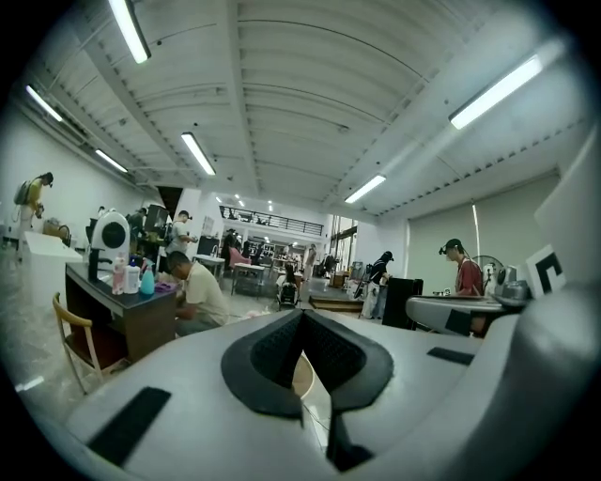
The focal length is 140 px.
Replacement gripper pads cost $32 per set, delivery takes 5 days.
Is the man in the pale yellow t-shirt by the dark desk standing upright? No, he's crouched or seated low beside the desk.
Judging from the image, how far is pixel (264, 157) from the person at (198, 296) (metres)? Best guess: 2.40 m.
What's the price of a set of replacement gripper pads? A set of replacement gripper pads costs $32.
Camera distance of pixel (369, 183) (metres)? That's 2.08 m.
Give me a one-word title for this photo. Workshop
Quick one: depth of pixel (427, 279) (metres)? Approximately 2.43 m.
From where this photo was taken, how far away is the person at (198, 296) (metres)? 0.97 m from the camera.
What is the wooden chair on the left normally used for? It's normally used for sitting on.
